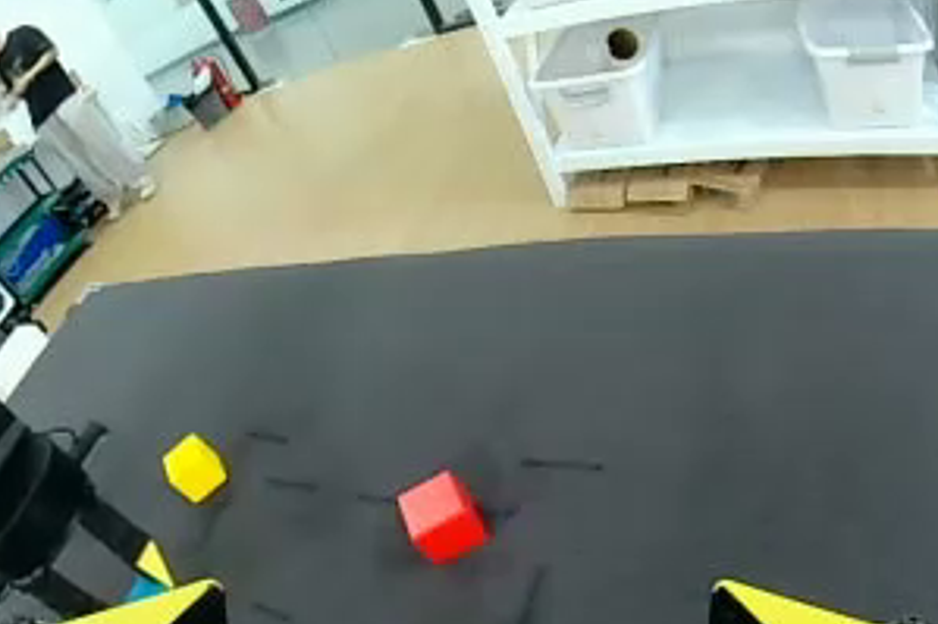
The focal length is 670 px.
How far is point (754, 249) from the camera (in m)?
0.391
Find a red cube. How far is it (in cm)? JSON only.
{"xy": [440, 515], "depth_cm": 31.2}
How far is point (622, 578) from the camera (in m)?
0.286
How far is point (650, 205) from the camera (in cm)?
167.3
